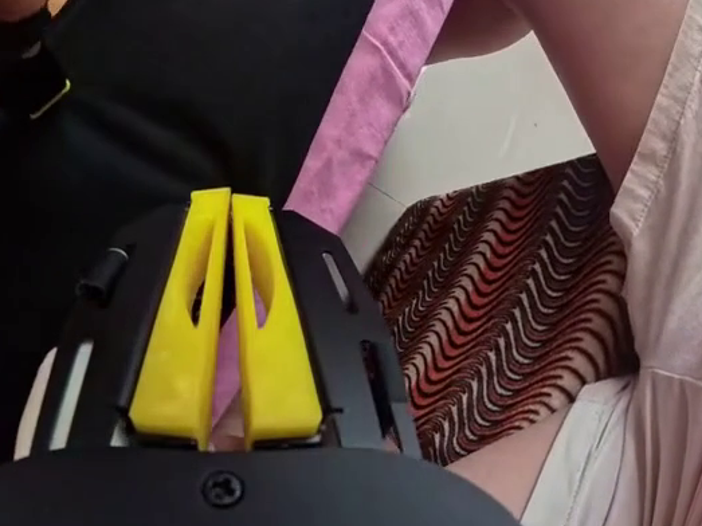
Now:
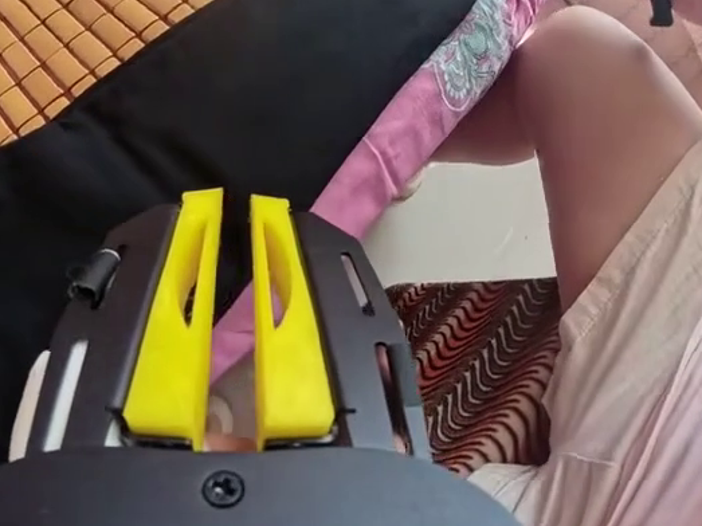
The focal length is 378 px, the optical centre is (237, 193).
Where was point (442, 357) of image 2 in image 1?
[494, 268]
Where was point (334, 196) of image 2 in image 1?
[342, 109]
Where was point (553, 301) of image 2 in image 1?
[603, 179]
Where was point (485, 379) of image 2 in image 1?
[552, 282]
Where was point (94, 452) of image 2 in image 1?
on the gripper
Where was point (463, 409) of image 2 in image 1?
[536, 323]
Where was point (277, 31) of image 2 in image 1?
out of view
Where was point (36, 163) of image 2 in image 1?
out of view
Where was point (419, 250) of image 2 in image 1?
[431, 161]
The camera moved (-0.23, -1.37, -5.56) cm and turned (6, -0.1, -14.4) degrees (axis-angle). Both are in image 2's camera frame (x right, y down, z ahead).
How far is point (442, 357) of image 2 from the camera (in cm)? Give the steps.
Same point in image 1: (494, 268)
Lens distortion: too large to triangulate
Depth by eye ≈ 37.1 cm
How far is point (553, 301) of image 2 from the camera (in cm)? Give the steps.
Same point in image 1: (603, 179)
Lens distortion: too large to triangulate
Depth by eye ≈ 27.9 cm
